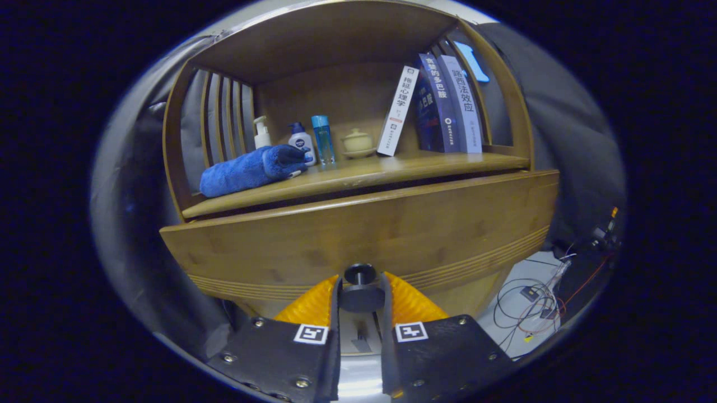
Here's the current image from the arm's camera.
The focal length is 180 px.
how far is the spot at (289, 146) from the saucer at (360, 154) in real life
(in cm)
17.0cm
i need the depth for the saucer at (360, 154)
(in cm)
39.8cm
Find the distance between the spot at (460, 159) and the camera. (in cm)
20.7cm
